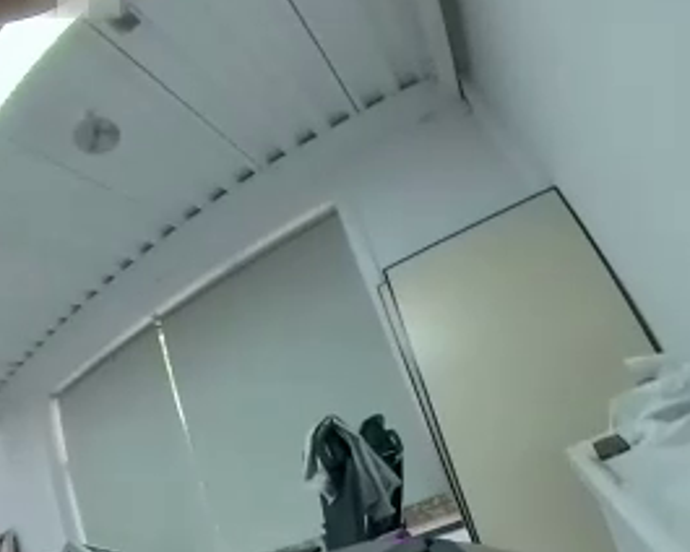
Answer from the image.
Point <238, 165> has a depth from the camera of 272.2 cm.
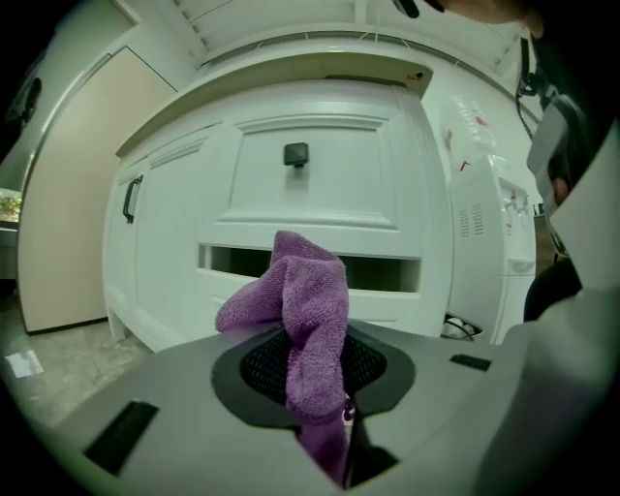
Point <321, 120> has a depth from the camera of 17.0 cm.
